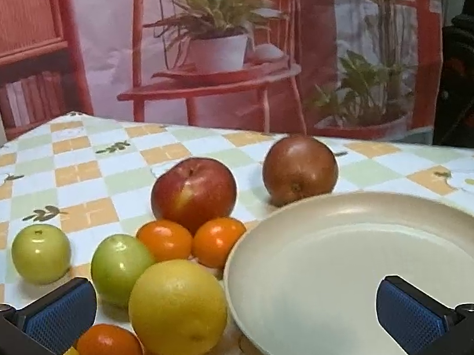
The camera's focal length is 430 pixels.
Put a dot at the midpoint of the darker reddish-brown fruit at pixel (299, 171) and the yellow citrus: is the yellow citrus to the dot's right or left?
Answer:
Left
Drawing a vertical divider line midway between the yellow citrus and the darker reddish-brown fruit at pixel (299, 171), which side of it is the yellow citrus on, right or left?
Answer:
Left
